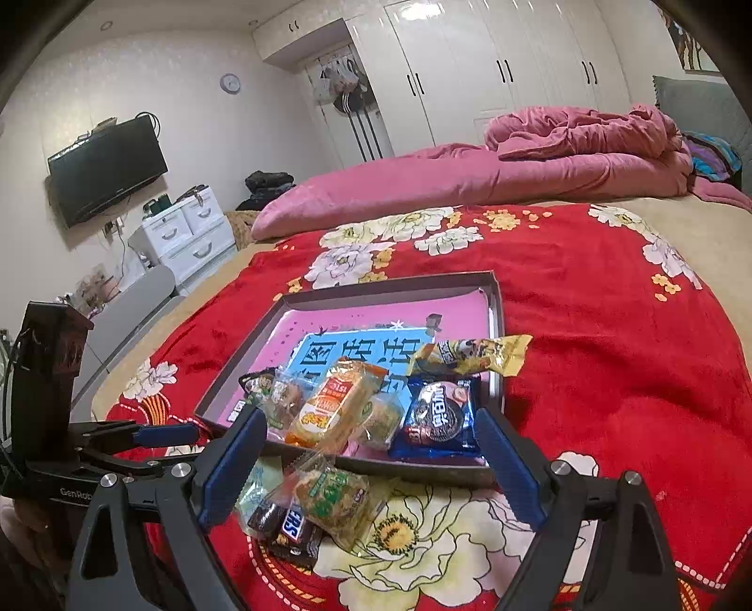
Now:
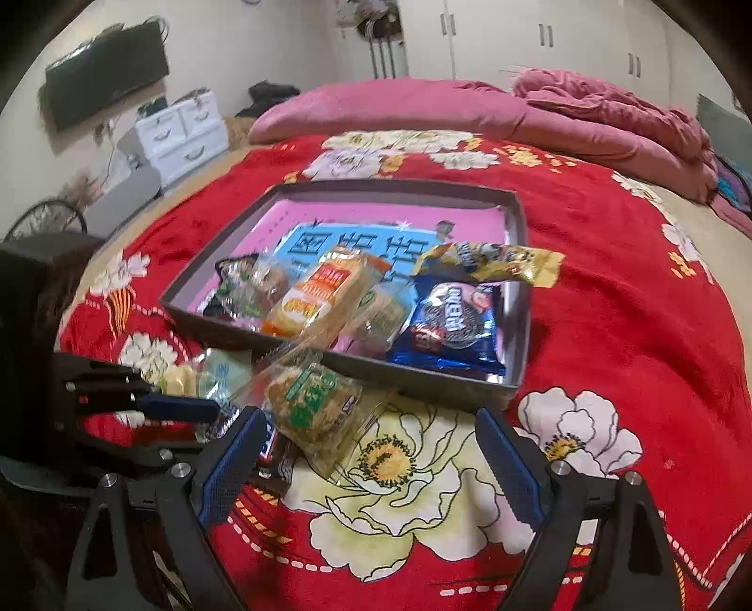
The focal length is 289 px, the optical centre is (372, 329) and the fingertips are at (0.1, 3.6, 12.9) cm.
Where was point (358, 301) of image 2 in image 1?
[361, 408]
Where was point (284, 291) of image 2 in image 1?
[300, 405]
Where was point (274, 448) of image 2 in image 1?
[303, 532]
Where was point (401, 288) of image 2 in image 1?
[394, 395]
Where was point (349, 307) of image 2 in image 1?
[355, 414]
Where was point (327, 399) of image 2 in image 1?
[342, 494]
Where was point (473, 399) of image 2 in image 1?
[459, 479]
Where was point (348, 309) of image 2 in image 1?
[354, 416]
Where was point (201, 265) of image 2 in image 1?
[226, 379]
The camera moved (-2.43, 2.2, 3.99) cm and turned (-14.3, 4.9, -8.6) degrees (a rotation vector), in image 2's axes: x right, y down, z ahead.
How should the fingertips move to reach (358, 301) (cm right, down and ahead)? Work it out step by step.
Same point in image 1: (361, 408)
Lens distortion: too large to triangulate
Depth by eye ≈ 20.3 cm
Right of the camera = (x − centre x) × depth / focal length = (358 − 372) × 20.3 / 289 = -1.0 cm
Down from the camera = (y − centre y) × depth / focal length = (301 − 329) × 20.3 / 289 = -2.0 cm
From the fingertips = (right, down, depth) − fingertips = (-1.0, -2.0, 20.3) − (0.1, 3.6, 12.9) = (-1.1, -5.6, 7.4) cm
Between the fingers? no
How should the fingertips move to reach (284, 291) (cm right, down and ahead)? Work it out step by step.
Same point in image 1: (300, 405)
Lens distortion: too large to triangulate
Depth by eye ≈ 20.1 cm
Right of the camera ≈ -6.4 cm
Down from the camera ≈ -2.7 cm
From the fingertips = (right, down, depth) − fingertips = (-6.4, -2.7, 20.1) − (0.1, 3.6, 12.9) = (-6.5, -6.3, 7.2) cm
Between the fingers? no
